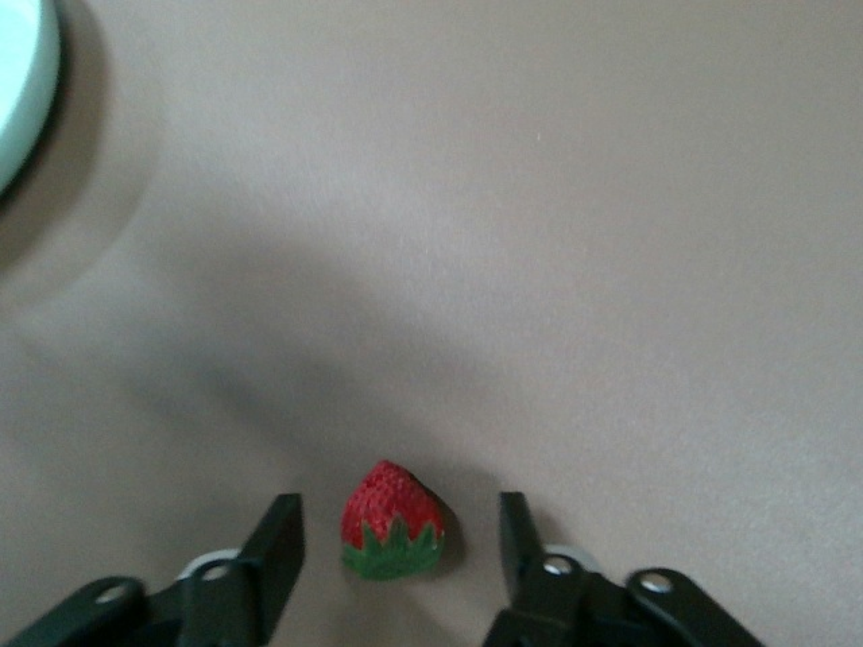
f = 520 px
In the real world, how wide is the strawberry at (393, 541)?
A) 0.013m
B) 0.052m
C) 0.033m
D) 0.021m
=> C
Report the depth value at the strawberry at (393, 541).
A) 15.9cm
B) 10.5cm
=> A
